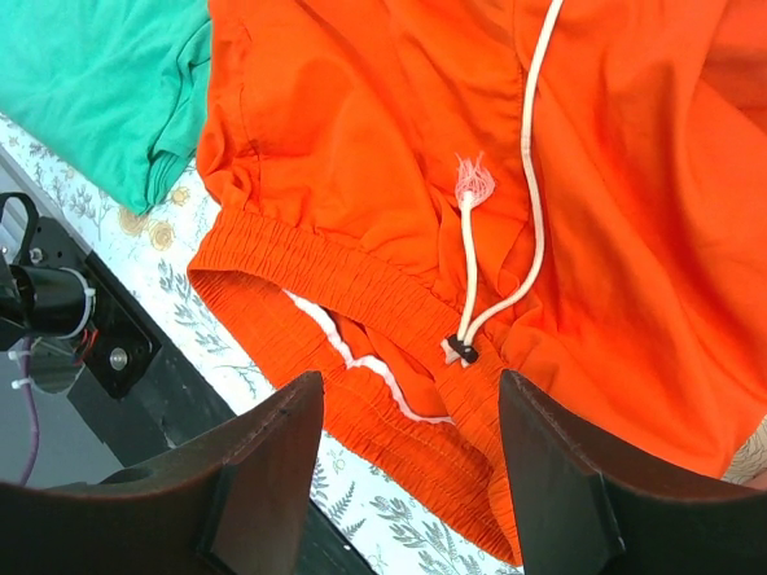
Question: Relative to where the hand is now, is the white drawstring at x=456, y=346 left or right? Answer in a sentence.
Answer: In this image, the white drawstring at x=456, y=346 sits on the gripper's right.

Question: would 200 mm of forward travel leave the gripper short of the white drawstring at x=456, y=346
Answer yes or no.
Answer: No.

